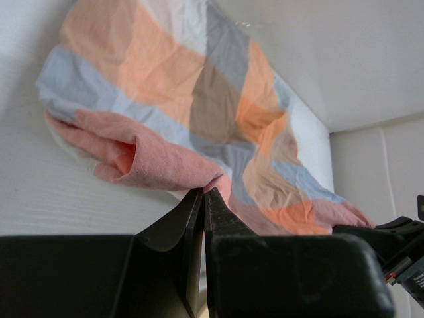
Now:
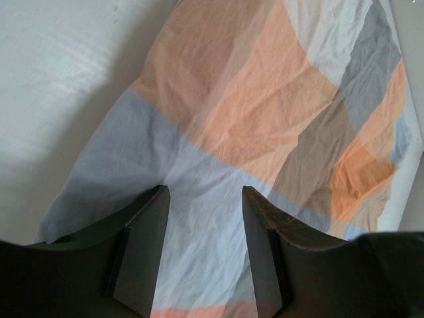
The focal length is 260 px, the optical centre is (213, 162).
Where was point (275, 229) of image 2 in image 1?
on the gripper
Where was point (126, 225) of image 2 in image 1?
on the gripper
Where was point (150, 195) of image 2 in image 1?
on the gripper
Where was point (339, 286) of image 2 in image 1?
on the gripper
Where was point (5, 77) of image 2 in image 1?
out of view
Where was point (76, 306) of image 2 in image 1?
on the gripper
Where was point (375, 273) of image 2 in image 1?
on the gripper
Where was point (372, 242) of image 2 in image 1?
on the gripper
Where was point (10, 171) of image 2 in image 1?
out of view
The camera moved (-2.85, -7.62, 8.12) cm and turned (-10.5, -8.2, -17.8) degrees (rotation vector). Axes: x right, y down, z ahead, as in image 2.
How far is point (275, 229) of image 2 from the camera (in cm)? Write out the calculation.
In image 1: it moves with the camera, so can't triangulate
Depth by eye ≈ 8.2 cm
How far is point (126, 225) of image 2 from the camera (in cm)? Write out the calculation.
In image 1: it moves with the camera, so can't triangulate
Depth by eye ≈ 8.7 cm
